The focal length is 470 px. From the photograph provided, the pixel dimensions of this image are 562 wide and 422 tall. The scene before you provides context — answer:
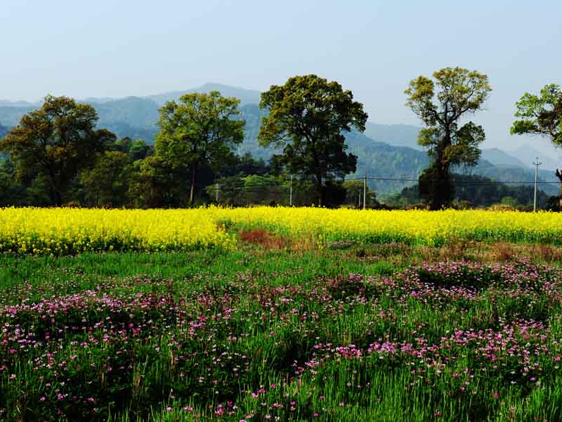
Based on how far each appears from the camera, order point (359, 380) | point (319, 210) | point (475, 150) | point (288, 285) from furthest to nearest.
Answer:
point (475, 150)
point (319, 210)
point (288, 285)
point (359, 380)

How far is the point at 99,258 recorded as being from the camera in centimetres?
1103

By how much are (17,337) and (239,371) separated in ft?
7.37

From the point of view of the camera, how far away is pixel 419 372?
4117 millimetres

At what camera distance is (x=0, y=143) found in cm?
4756

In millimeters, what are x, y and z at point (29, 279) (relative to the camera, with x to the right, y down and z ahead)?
(-4232, 1153, 8089)

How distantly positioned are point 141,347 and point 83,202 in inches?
2936

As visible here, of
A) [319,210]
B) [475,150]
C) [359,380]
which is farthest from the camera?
[475,150]

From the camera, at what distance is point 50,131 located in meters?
48.4

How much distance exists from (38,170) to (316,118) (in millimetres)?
28857

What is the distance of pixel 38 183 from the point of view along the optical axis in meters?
67.4

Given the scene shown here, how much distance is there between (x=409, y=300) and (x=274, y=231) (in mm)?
12463

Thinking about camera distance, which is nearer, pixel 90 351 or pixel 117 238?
pixel 90 351

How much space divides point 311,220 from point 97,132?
122ft

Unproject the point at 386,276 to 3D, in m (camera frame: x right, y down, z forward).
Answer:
(1.95, 1.21, 8.72)

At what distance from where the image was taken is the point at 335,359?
4.47 metres

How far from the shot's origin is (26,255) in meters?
11.4

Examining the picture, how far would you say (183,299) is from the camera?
21.5ft

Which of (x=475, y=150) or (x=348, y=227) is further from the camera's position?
(x=475, y=150)

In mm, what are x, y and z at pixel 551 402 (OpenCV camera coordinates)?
(2053, 1454, 3557)

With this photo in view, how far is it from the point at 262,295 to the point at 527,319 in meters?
3.63

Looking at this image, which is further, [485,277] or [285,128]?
[285,128]

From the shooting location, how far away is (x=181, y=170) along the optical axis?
247 ft
